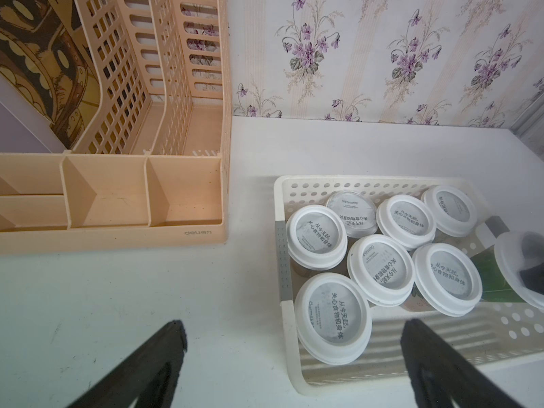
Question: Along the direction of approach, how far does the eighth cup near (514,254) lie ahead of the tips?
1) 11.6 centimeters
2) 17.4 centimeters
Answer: 1

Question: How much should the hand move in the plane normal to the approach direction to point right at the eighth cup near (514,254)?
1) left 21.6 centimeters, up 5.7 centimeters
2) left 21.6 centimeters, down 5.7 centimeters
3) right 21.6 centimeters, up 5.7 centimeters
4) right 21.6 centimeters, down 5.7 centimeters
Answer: 4

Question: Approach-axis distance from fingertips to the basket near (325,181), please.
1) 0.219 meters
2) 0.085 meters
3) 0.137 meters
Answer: 1

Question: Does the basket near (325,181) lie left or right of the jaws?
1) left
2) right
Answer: 2

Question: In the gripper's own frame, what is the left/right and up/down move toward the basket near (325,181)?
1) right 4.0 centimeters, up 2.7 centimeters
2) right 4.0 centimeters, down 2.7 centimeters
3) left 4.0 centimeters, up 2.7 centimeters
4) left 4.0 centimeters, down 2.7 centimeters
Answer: 2

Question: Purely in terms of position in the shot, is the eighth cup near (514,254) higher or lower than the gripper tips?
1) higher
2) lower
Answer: 1

